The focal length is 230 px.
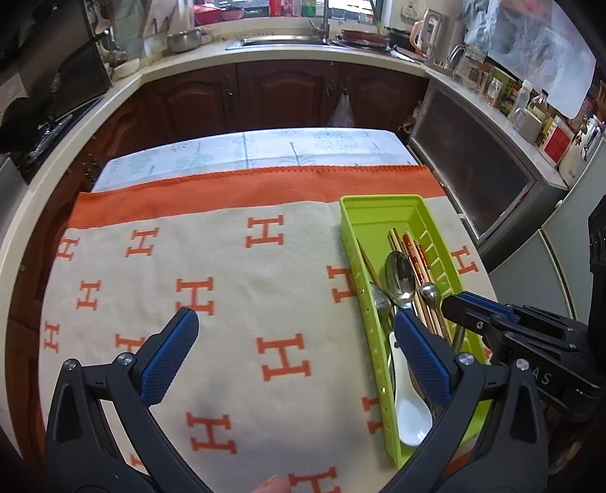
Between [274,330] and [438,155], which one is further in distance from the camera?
[438,155]

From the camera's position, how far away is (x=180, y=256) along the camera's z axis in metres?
0.25

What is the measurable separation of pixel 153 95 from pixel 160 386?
87.7 centimetres

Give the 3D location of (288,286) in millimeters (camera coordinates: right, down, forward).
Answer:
(-9, 49, 236)

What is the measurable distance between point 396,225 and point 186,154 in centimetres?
36.6

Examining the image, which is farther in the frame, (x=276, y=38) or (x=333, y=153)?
(x=276, y=38)

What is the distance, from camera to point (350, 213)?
0.885 feet

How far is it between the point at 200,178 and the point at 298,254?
7.55 inches

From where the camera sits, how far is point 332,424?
6.24 inches

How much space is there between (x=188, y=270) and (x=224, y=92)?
675mm

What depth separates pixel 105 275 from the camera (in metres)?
0.22

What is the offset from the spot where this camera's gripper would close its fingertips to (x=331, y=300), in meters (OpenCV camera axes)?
(0.035, 0.028, 0.099)

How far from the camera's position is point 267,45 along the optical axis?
0.59 meters

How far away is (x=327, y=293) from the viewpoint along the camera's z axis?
23.4 cm

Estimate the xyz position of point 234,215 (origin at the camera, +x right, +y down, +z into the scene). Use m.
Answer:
(-0.079, -0.028, 0.284)

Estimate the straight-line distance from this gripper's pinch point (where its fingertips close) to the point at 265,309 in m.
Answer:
0.10

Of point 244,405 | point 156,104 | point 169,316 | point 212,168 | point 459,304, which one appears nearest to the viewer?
point 459,304

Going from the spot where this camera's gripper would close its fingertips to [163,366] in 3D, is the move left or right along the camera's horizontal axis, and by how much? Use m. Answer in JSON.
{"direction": "left", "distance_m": 0.054}

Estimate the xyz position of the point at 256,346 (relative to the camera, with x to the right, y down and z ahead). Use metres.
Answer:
(-0.038, 0.101, 0.199)

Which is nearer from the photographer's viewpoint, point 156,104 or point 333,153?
point 333,153

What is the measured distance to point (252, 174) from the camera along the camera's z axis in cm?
32.7

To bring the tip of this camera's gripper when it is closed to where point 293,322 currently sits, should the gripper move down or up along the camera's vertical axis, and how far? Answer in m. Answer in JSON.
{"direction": "down", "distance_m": 0.046}

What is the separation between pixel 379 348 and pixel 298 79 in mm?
795

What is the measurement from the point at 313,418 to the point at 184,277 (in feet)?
0.64

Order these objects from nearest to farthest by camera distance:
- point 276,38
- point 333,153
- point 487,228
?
point 333,153, point 487,228, point 276,38

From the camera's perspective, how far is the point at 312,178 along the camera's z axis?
328 millimetres

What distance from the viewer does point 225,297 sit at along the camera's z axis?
0.740 feet
